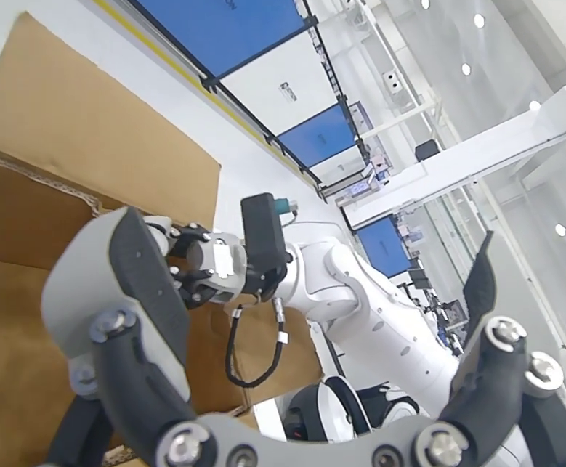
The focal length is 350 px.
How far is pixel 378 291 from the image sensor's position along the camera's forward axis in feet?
1.530

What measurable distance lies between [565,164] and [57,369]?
31.333ft

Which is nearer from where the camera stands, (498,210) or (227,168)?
(227,168)

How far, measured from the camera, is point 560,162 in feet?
23.566

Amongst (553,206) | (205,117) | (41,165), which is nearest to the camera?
(41,165)

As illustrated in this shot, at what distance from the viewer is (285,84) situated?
3.518 metres

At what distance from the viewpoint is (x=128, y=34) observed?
2.208m

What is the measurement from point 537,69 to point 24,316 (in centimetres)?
887.7

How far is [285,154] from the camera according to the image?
4.936 m

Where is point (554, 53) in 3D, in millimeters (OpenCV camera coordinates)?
(5398, -3599, 6101)

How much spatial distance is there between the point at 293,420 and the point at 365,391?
858 mm

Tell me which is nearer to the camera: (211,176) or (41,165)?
(41,165)

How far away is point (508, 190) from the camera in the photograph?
8.716m

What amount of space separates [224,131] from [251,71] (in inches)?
23.83

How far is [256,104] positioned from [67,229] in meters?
3.601

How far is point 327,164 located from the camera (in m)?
5.960

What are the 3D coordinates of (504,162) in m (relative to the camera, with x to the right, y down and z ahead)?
(4.661, -1.494, 6.811)

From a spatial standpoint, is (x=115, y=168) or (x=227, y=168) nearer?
(x=115, y=168)

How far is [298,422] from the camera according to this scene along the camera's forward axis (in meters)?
1.942

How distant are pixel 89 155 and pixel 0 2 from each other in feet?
5.298

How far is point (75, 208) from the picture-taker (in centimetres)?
33.7

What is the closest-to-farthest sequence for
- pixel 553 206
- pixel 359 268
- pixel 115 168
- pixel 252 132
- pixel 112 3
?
1. pixel 115 168
2. pixel 359 268
3. pixel 112 3
4. pixel 252 132
5. pixel 553 206

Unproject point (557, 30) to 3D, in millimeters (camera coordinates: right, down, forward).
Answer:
(5154, -3844, 5704)
